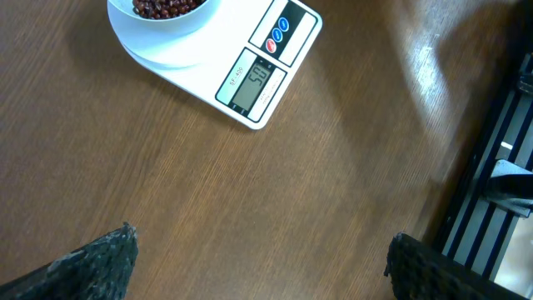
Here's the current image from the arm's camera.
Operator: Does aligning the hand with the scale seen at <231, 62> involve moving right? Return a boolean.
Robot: false
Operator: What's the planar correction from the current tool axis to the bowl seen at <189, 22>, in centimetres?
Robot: To line the gripper up with the bowl seen at <189, 22> in its own frame, it should move 7.2 centimetres to the left and 6.9 centimetres up.
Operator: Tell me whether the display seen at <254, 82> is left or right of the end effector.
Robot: For the display seen at <254, 82>, it's left.
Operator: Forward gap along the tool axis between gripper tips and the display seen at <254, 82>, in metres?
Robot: Around 0.229 metres forward.
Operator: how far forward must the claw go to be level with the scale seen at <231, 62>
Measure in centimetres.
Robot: About 23.7 centimetres along the axis.
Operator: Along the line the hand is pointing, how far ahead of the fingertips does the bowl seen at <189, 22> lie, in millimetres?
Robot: Around 208 millimetres to go.
